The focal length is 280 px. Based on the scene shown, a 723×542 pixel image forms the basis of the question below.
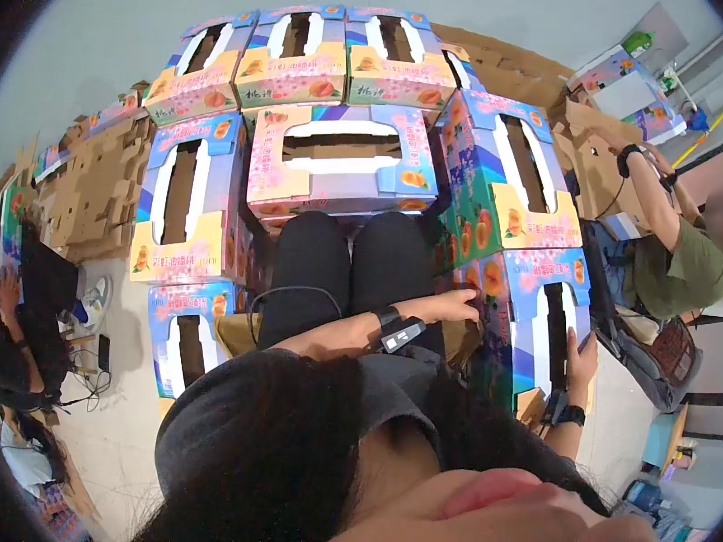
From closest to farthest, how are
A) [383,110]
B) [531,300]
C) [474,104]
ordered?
[531,300], [474,104], [383,110]

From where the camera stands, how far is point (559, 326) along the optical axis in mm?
448

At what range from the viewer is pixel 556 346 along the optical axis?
1.445 ft

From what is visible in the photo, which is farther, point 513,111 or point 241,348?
point 513,111

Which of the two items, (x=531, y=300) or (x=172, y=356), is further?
(x=172, y=356)

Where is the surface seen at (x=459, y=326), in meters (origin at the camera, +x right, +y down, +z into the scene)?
(0.196, 0.113, 0.526)

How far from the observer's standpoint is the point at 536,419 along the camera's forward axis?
1.241 ft

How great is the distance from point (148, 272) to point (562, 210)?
0.90 meters

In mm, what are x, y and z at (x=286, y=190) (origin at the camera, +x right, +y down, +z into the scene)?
(-149, -157, 515)

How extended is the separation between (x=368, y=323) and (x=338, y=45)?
61.9 cm

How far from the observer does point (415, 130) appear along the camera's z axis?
574mm

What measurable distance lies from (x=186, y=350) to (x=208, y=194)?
1.450 feet

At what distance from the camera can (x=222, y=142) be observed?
0.52 metres

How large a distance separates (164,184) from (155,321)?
317 mm

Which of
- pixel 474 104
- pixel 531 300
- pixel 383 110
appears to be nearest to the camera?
pixel 531 300

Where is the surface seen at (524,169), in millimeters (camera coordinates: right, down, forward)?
(411, -258, 579)

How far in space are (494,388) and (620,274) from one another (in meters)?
0.54

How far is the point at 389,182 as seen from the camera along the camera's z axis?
0.54 meters

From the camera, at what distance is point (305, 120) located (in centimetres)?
54.3

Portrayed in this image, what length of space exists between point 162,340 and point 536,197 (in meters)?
0.97

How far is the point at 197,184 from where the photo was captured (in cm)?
50.4

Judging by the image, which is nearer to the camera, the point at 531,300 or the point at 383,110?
the point at 531,300

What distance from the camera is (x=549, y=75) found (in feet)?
3.14
